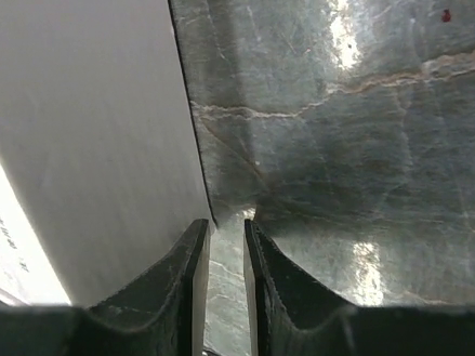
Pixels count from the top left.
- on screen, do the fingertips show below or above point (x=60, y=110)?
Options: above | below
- below
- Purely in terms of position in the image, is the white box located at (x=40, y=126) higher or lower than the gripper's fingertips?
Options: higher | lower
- higher
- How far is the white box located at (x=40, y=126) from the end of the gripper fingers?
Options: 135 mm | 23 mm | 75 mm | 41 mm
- 75 mm
